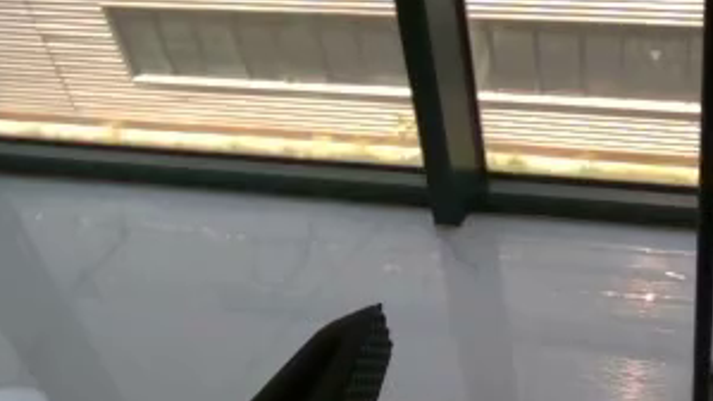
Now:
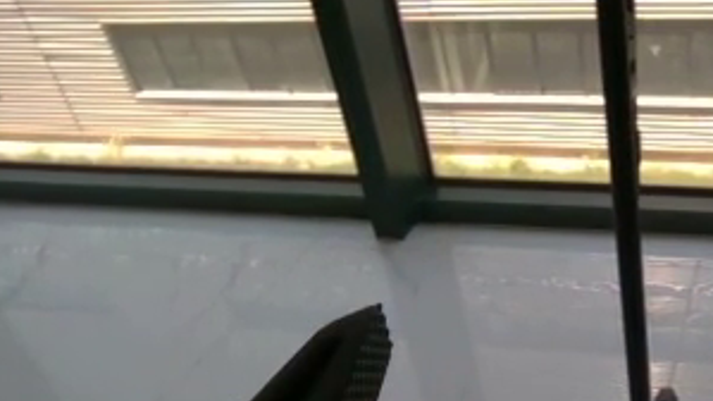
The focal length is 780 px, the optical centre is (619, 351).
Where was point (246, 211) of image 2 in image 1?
[312, 194]
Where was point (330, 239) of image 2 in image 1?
[392, 225]
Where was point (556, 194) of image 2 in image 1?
[593, 190]
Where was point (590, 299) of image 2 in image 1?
[635, 284]
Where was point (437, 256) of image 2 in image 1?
[494, 243]
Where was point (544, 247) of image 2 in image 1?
[591, 236]
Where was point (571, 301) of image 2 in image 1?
[618, 285]
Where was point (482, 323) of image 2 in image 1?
[540, 302]
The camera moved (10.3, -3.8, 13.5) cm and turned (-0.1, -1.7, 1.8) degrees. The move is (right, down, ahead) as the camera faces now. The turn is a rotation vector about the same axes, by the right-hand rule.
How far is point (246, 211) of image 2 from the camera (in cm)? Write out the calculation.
In image 1: (312, 194)
Lens distortion: small
With the camera's turn undone = (312, 194) rotated by (0.1, 1.7, -1.8) degrees = (334, 204)
Parallax in x = 334 - 246 = 88 px
Pixels from centre = 334 - 619 = -285 px
Depth = (focal length · move right - pixels from centre · move ahead) / parallax = (780 · 10.3 - (-285) · 13.5) / 88 = (8034 - (-3847.5)) / 88 = 11881.5 / 88 = 135.0 cm
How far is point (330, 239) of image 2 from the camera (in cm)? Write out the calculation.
In image 1: (392, 225)
Lens distortion: small
With the camera's turn undone = (392, 225) rotated by (0.1, 1.7, -1.8) degrees = (413, 231)
Parallax in x = 413 - 330 = 83 px
Pixels from centre = 413 - 619 = -206 px
Depth = (focal length · move right - pixels from centre · move ahead) / parallax = (780 · 10.3 - (-206) · 13.5) / 83 = (8034 - (-2781)) / 83 = 10815 / 83 = 130.3 cm
